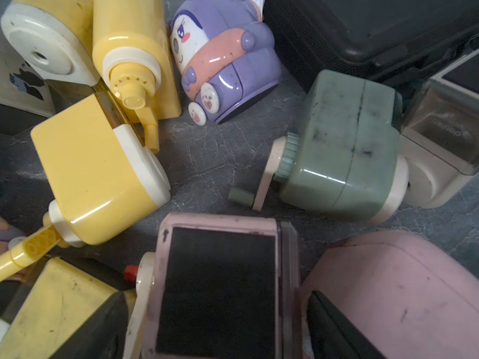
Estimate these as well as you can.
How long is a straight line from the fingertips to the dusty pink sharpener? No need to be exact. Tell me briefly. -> 12 millimetres.
